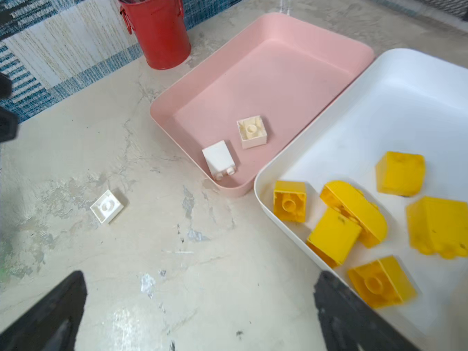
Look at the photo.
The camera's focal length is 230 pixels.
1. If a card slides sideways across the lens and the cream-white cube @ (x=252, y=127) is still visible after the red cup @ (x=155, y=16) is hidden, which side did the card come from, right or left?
left
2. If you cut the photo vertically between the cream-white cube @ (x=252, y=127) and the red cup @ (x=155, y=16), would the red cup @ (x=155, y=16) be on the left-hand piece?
yes
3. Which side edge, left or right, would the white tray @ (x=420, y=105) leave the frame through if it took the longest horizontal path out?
left
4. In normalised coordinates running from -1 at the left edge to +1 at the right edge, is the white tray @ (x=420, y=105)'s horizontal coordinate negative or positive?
positive
